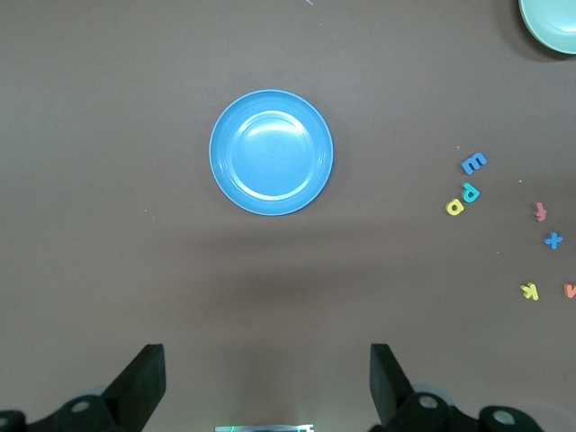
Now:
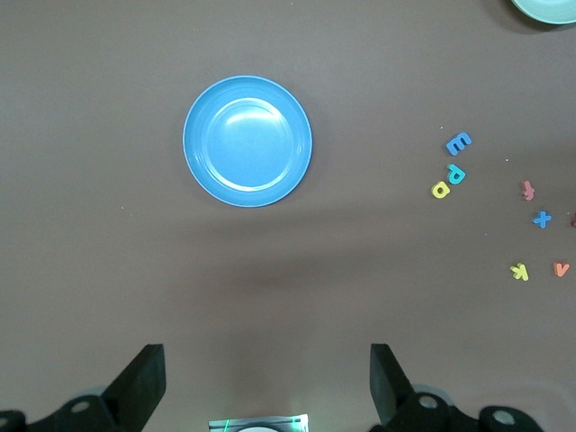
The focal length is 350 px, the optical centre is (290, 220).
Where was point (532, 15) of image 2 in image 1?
[547, 44]
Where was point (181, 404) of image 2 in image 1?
[189, 408]
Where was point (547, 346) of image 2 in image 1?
[556, 368]
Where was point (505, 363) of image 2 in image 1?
[513, 382]
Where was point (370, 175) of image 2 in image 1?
[387, 190]
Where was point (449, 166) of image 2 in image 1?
[464, 184]
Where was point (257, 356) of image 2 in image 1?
[267, 363]
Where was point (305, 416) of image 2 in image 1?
[311, 426]
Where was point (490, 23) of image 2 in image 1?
[508, 51]
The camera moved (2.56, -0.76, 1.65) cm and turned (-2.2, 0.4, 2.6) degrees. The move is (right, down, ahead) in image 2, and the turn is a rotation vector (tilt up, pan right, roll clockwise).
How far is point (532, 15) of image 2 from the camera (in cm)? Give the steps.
Match in image 1: (547, 44)
Lens distortion: small
Without the rotation = (547, 44) rotated by (2.2, -0.4, -2.6) degrees = (540, 16)
Shift in x = 540 − 532 = 8 px, too small to triangulate
Depth by eye ≈ 50.7 cm
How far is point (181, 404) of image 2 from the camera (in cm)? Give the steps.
Match in image 1: (189, 408)
Lens distortion: small
Without the rotation = (189, 408) rotated by (2.2, -0.4, -2.6) degrees = (197, 396)
Shift in x = 197 − 181 = 16 px
Pixels from centre = 197 − 290 = -93 px
Depth = (focal length × move right − pixels from centre × move ahead) ÷ shift = (350 × 2.56 − (-93) × 1.65) ÷ 16 = (896 − (-153.45)) ÷ 16 = 1049.45 ÷ 16 = 65.6 cm
